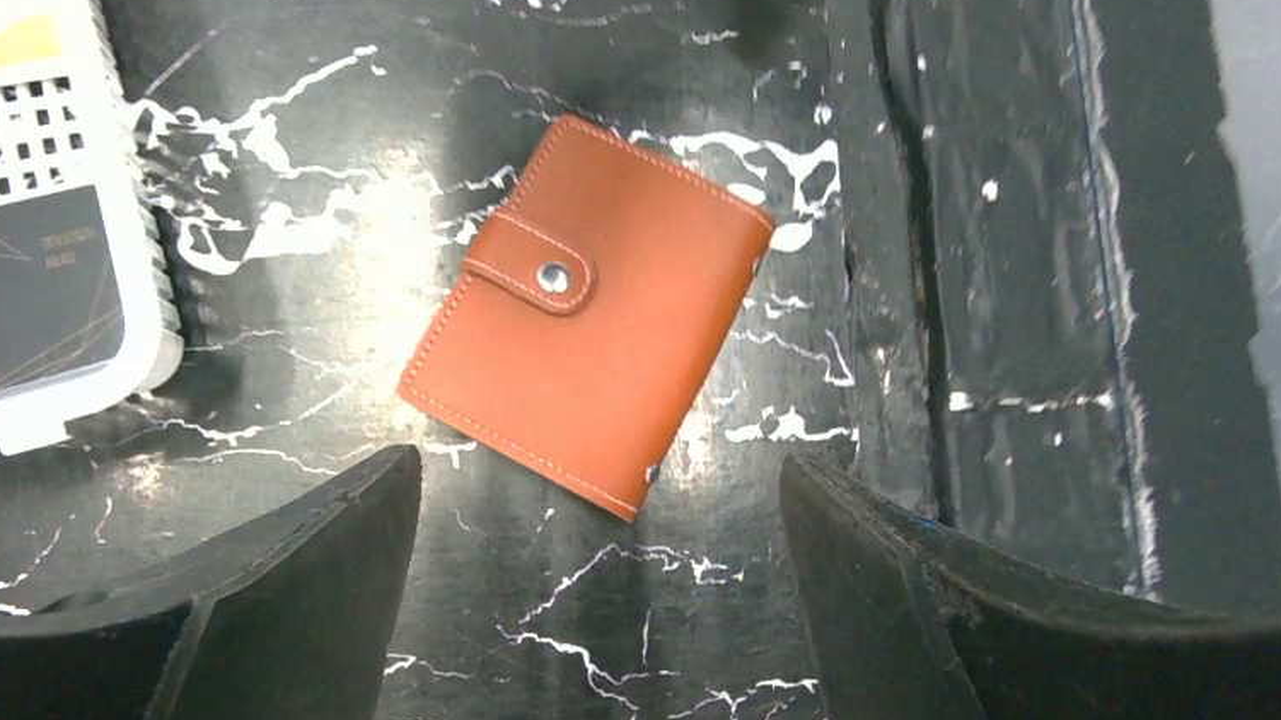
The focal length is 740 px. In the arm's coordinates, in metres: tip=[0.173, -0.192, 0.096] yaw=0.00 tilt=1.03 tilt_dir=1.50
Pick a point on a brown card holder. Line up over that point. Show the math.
Brown card holder: at (568, 348)
Spot straight below the gripper: (571, 472)
Error right in the image ≈ -0.001 m
Error up in the image ≈ 0.037 m
Image right, in the arm's axes = (cos(yaw), sin(yaw)) = (cos(0.00), sin(0.00)) = (1.000, 0.000)
Image up, in the arm's axes = (-sin(yaw), cos(yaw)) = (0.000, 1.000)
Move = error right × image right + error up × image up = -0.001 × (1.000, 0.000) + 0.037 × (0.000, 1.000) = (-0.001, 0.037) m
Target = tip + move = (0.173, -0.192) + (-0.001, 0.037) = (0.172, -0.155) m
Distance to move = √((-0.001)² + 0.037²) = 0.037 m
Already lined up (within 0.02 m)? 0.037 ≥ 0.02, so no
